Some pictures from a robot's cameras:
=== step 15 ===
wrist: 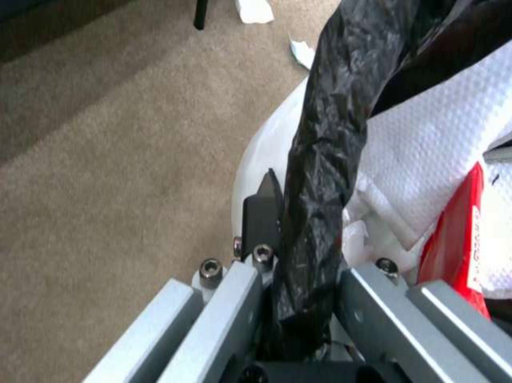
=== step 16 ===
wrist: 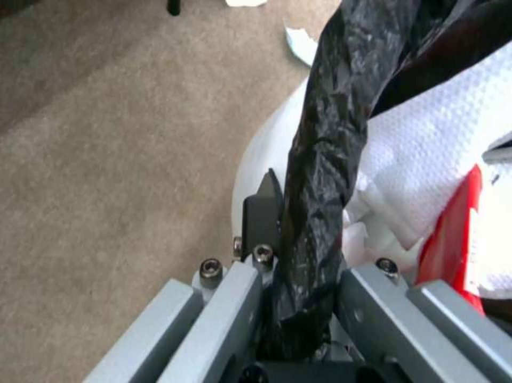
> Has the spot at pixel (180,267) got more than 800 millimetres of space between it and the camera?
nope
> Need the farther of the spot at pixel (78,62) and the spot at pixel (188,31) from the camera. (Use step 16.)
the spot at pixel (188,31)
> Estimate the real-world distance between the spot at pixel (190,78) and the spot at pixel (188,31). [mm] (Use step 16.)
83 millimetres
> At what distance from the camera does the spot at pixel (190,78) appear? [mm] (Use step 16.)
484 millimetres
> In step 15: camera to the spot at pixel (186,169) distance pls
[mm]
495 millimetres
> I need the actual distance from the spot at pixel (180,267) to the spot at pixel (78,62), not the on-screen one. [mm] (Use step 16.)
297 millimetres
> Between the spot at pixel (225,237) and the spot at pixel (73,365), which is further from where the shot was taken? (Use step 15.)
the spot at pixel (225,237)
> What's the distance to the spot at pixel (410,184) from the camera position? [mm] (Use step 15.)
155 millimetres
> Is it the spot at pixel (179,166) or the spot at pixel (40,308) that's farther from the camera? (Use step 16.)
the spot at pixel (179,166)
